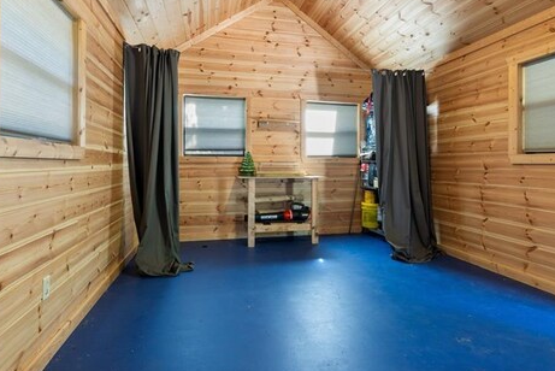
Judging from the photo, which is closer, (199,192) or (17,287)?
(17,287)

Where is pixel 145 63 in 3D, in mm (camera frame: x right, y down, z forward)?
(-1291, -1202, 3393)

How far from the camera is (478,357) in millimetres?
1901

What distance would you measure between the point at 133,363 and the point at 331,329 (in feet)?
3.84

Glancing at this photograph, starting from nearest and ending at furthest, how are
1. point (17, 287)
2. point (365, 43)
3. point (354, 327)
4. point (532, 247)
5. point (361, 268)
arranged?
point (17, 287) < point (354, 327) < point (532, 247) < point (361, 268) < point (365, 43)

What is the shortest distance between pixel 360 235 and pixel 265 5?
3544 millimetres

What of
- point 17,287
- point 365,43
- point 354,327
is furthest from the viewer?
point 365,43

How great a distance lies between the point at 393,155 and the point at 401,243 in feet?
3.26

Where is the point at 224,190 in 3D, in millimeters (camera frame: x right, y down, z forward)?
(-711, 68, 4740)

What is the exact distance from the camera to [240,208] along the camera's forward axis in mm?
4780

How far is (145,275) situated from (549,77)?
4.00m

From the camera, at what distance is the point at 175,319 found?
2436mm

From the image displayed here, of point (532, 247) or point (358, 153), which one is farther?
point (358, 153)

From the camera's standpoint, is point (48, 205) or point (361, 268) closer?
point (48, 205)

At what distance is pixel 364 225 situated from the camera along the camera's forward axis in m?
5.00

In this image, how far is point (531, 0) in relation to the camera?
2666 millimetres

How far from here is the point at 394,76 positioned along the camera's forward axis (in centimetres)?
393

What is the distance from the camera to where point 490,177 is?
3341 millimetres

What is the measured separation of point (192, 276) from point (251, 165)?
5.69 ft

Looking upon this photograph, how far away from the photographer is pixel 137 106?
3.39m

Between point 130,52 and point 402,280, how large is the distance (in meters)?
3.38

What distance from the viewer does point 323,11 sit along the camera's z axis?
449 cm

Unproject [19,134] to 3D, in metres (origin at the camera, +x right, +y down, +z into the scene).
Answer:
(-1.24, -0.25, 1.72)
